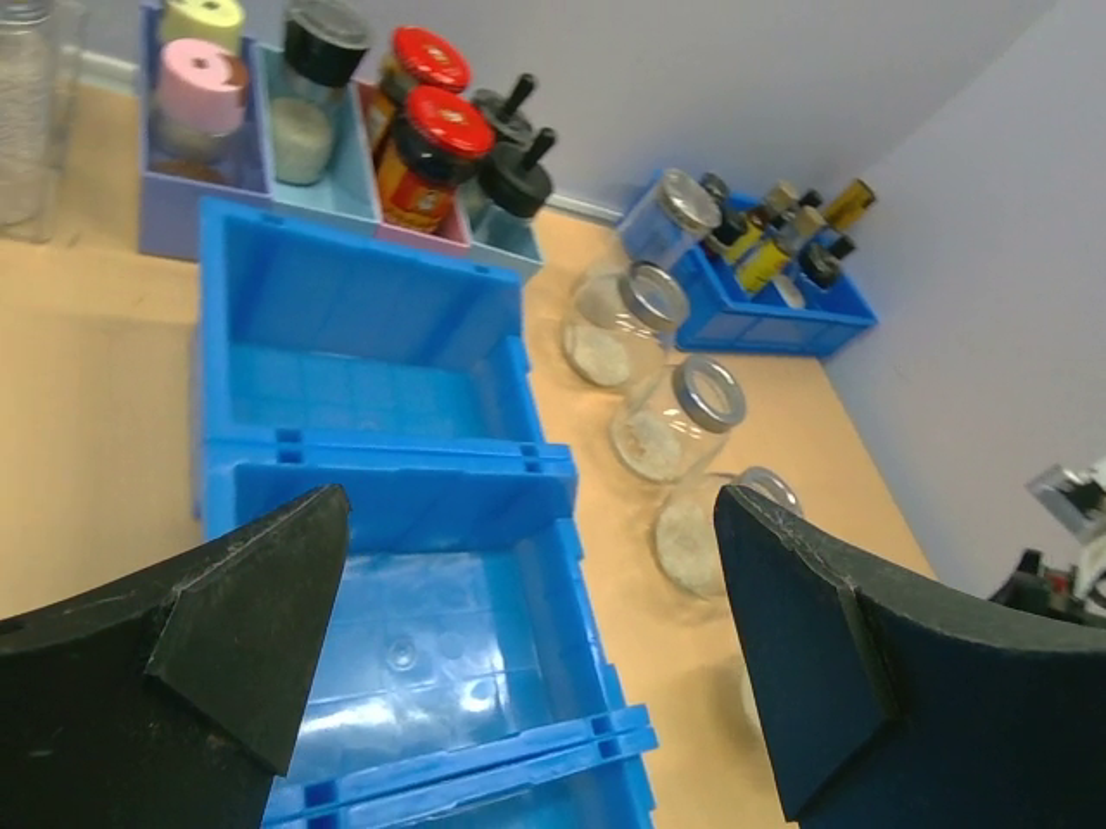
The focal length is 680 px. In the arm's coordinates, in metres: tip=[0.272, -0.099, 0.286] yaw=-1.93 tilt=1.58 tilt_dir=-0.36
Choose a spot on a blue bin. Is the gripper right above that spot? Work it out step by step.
Blue bin: pixel (339, 337)
Where the gripper would land: (251, 762)
Offset right in the image ~ -0.020 m (measured parallel to the ground, though from here the point appears right of the landing spot)
Offset up in the image ~ 0.264 m
Image right, in the arm's axes = (cos(yaw), sin(yaw)) = (cos(-1.93), sin(-1.93)) = (-0.352, -0.936)
Image up, in the arm's axes = (-sin(yaw), cos(yaw)) = (0.936, -0.352)
Move = offset right * image right + offset up * image up = -0.020 * (-0.352, -0.936) + 0.264 * (0.936, -0.352) = (0.254, -0.074) m
Target = tip + move = (0.272, -0.099) + (0.254, -0.074) = (0.526, -0.173) m
Length of the move = sqrt(0.254**2 + (-0.074)**2) = 0.265 m
Lined up (within 0.02 m)? 0.265 >= 0.02, so no
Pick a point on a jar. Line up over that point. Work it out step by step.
Jar: pixel (619, 323)
Where the gripper would land: (251, 762)
Offset right in the image ~ 0.192 m
Offset up in the image ~ 0.354 m
Image right, in the arm's axes = (cos(yaw), sin(yaw)) = (cos(-1.93), sin(-1.93)) = (-0.352, -0.936)
Image up, in the arm's axes = (-sin(yaw), cos(yaw)) = (0.936, -0.352)
Move = offset right * image right + offset up * image up = 0.192 * (-0.352, -0.936) + 0.354 * (0.936, -0.352) = (0.264, -0.304) m
Target = tip + move = (0.272, -0.099) + (0.264, -0.304) = (0.536, -0.403) m
Length of the move = sqrt(0.264**2 + (-0.304)**2) = 0.403 m
Lined up already (within 0.02 m)? 0.403 >= 0.02, so no
